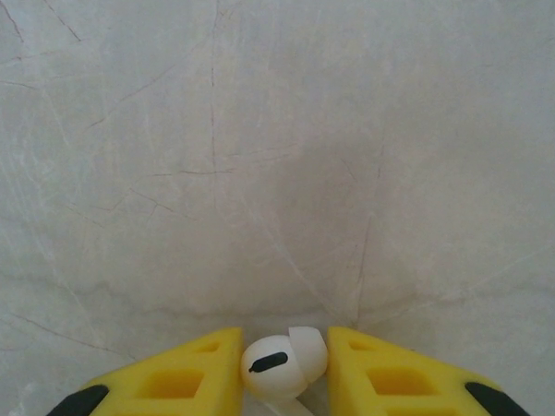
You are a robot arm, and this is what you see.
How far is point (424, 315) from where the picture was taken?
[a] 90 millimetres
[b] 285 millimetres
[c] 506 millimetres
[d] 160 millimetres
a
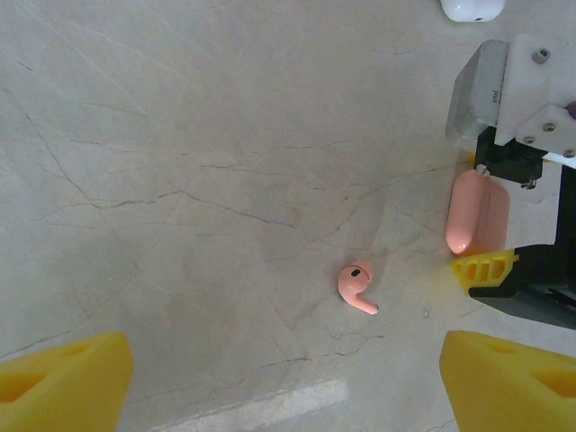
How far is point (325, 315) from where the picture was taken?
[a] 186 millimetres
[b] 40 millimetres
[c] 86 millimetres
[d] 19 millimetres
a
